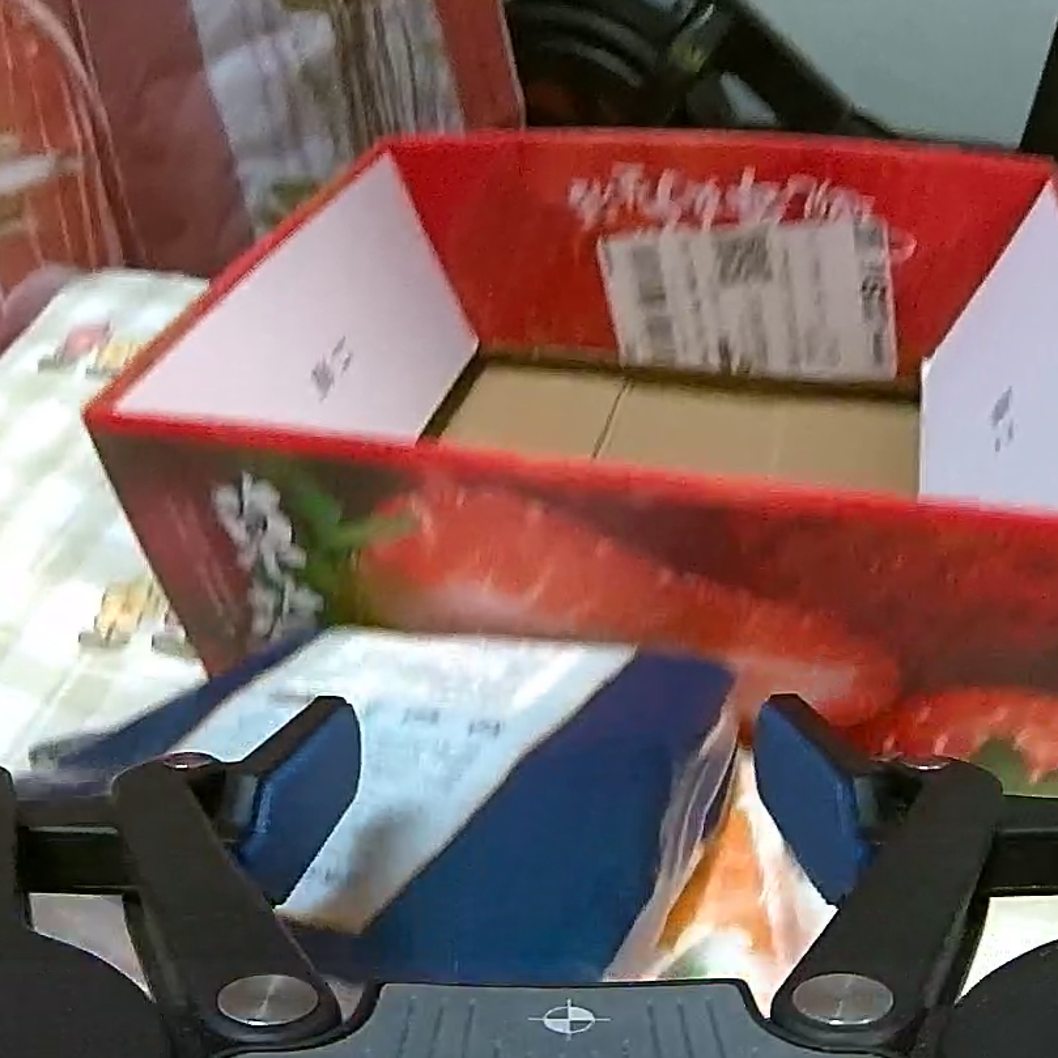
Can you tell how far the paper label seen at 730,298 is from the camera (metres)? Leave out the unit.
0.43

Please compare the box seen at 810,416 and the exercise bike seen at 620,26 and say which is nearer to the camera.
box

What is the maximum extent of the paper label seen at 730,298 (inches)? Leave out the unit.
5

